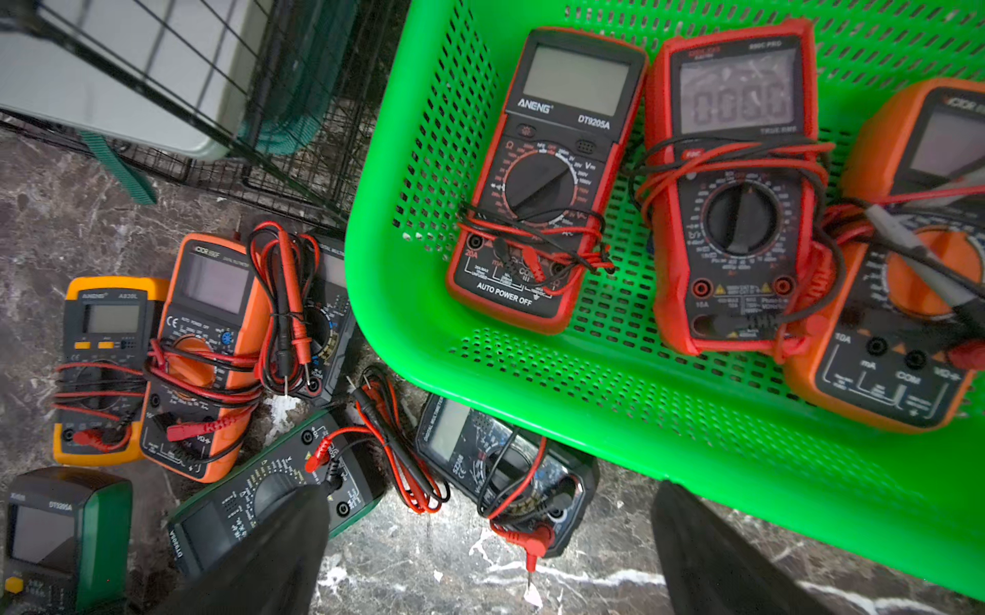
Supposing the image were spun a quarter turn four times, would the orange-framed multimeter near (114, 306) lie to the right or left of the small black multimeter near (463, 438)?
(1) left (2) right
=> (1)
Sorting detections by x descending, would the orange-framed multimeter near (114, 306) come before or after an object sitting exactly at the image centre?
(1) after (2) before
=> (1)
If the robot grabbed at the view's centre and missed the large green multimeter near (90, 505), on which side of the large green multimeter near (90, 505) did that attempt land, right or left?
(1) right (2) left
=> (1)
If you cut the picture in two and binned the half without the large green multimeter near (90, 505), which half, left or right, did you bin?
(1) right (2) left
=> (1)
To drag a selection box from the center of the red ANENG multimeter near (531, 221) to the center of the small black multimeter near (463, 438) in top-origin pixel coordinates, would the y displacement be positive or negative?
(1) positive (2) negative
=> (1)
